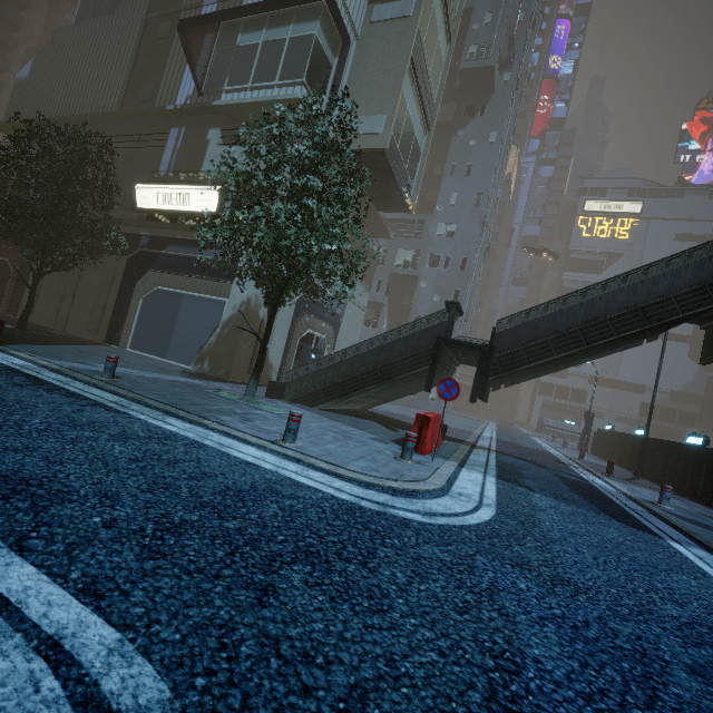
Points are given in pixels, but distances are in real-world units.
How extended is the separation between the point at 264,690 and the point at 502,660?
4.80 feet

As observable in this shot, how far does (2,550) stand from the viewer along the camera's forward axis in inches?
80.7

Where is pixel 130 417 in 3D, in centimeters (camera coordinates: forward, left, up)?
(555, 352, -95)

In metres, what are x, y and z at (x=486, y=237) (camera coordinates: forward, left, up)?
(37.53, -13.66, 12.49)

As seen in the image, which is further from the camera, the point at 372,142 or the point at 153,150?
the point at 153,150

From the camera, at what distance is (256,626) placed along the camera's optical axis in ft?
6.40

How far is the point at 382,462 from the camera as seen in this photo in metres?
6.45

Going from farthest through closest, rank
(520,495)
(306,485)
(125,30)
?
1. (125,30)
2. (520,495)
3. (306,485)

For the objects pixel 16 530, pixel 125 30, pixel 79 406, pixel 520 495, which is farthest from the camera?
pixel 125 30

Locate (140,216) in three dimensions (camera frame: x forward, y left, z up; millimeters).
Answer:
(17766, 10743, 6967)

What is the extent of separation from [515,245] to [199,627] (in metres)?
73.9

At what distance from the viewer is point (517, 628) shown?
2518 mm

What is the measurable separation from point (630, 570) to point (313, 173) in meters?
10.6

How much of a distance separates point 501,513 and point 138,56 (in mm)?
27432

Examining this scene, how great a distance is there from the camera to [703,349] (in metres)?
12.2

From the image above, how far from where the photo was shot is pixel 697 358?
77.3 meters

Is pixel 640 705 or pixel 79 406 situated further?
pixel 79 406

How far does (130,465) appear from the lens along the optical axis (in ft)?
12.2

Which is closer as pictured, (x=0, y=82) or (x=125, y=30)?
(x=125, y=30)

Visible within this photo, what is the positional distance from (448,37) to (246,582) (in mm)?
29898

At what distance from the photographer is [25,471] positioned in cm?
303

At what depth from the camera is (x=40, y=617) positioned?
1681 millimetres

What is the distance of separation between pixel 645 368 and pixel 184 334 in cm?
7477
